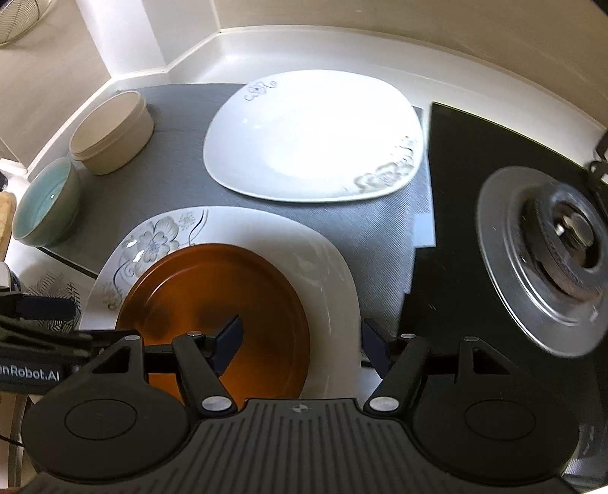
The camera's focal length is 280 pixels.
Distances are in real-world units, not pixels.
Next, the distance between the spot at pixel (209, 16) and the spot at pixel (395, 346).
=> 530 mm
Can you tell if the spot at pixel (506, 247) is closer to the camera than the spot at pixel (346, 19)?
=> yes
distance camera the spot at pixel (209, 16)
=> 340 mm
